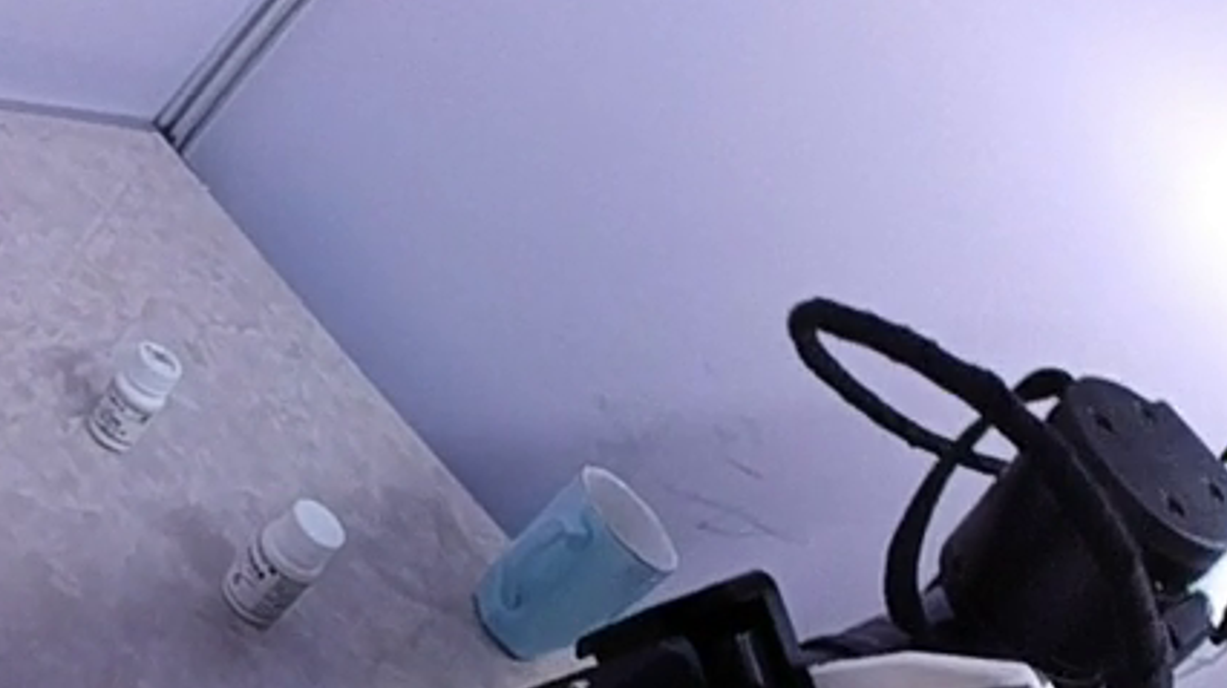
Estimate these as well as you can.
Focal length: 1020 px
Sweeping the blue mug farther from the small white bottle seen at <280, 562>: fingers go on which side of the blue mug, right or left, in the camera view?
left
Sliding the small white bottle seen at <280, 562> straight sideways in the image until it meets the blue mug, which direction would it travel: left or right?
right
